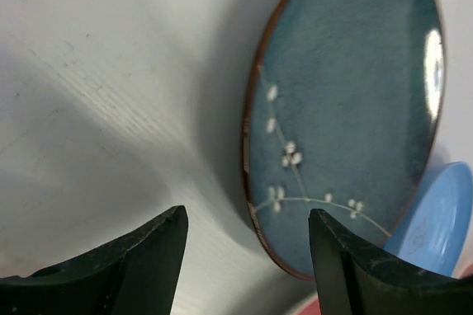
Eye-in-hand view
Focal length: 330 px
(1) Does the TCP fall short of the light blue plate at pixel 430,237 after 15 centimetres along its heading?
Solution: No.
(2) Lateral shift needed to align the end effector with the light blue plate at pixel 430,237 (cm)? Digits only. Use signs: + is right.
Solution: +22.0
